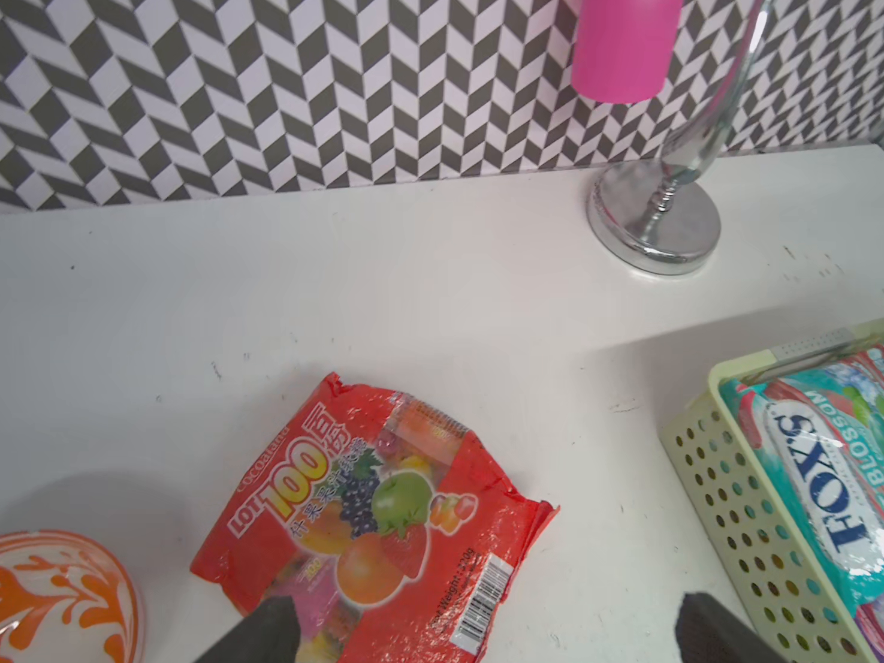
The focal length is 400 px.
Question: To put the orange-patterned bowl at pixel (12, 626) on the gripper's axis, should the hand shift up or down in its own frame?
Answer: down

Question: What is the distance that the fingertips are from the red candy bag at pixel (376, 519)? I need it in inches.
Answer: 6.2 inches

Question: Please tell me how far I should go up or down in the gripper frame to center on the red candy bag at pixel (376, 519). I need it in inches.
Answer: down 3.7 inches

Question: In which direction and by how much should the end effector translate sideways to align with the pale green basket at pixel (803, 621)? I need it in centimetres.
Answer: right 20.2 centimetres

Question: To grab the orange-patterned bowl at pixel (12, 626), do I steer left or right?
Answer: left

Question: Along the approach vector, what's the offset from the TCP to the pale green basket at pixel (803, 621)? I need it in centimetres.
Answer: 9.0 centimetres

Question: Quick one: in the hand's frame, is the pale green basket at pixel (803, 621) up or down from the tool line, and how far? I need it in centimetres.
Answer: down 14.4 centimetres

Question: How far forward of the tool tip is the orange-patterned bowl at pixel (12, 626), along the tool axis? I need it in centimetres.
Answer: 7.2 centimetres

